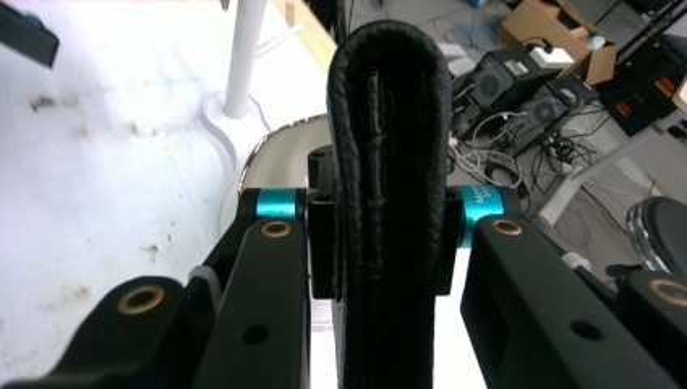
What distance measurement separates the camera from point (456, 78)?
5.094 ft

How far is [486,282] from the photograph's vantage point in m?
0.071

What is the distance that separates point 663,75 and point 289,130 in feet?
8.758

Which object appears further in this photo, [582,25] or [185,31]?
[582,25]

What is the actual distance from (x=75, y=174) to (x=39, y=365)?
0.139 metres

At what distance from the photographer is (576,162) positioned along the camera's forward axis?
1.747 metres

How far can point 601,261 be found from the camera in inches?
56.96

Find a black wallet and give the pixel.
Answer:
(389,122)

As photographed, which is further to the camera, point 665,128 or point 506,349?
point 665,128

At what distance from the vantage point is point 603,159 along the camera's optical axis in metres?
1.447

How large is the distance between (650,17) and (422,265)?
2.962 m

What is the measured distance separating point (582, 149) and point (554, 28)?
78.3cm

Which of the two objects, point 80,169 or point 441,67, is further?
point 80,169

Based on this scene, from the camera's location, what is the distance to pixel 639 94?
2127 mm

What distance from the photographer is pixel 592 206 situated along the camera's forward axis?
64.44 inches

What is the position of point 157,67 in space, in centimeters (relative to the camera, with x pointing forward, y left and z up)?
(36.1, 19.0, 13.2)

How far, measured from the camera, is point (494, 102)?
1.399m

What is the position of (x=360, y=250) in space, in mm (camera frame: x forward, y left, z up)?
(78, -4, -12)
